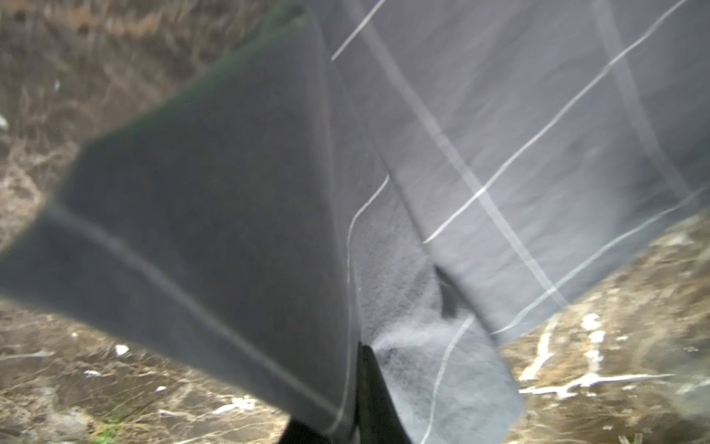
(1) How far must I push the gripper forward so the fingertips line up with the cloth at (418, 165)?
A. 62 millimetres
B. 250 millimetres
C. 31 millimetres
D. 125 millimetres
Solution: A
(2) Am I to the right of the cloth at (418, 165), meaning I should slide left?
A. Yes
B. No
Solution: B
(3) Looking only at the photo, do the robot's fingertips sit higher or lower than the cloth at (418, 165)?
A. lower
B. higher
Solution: A
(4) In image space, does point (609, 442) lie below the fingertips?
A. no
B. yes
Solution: B
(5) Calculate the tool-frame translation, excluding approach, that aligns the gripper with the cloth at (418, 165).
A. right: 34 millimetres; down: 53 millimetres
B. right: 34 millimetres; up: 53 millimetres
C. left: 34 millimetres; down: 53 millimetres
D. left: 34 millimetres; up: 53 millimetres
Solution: B
